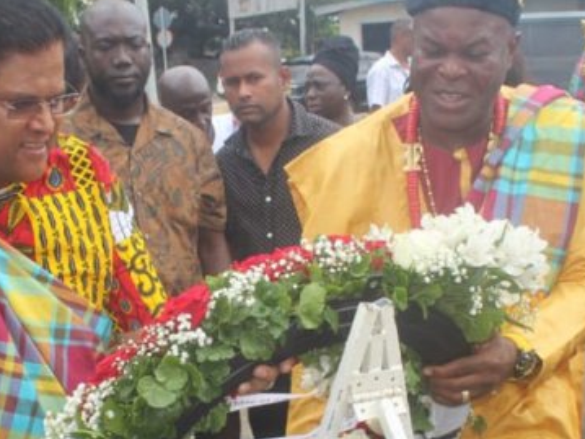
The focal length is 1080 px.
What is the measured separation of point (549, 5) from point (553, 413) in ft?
124

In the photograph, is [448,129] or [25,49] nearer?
[25,49]

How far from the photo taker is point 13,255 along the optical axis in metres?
2.29

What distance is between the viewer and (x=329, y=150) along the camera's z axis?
10.7 ft

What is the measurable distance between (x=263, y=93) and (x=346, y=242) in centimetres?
302

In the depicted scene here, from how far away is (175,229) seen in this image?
185 inches

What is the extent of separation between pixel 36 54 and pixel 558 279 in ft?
5.04

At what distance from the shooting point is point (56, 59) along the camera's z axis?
2313mm

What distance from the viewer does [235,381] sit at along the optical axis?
1948 mm

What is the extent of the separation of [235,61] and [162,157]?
0.85 meters

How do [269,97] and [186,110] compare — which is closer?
[269,97]

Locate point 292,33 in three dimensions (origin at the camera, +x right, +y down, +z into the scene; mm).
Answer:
(-56, -9337, 55672)

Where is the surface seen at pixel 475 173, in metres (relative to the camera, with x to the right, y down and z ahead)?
(0.53, -0.13, 3.19)

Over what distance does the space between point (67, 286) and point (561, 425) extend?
1450 millimetres

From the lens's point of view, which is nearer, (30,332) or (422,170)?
(30,332)

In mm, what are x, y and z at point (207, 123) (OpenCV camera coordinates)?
(-524, -587, 6675)

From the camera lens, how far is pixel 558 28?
51.0ft

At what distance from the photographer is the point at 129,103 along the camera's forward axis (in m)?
4.81

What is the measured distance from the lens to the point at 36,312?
229 centimetres

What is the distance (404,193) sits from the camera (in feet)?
10.5

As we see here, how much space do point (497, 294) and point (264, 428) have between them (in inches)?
113

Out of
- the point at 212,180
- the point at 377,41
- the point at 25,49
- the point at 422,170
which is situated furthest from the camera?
the point at 377,41

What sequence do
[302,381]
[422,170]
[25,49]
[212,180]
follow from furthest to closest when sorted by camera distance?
[212,180]
[422,170]
[302,381]
[25,49]
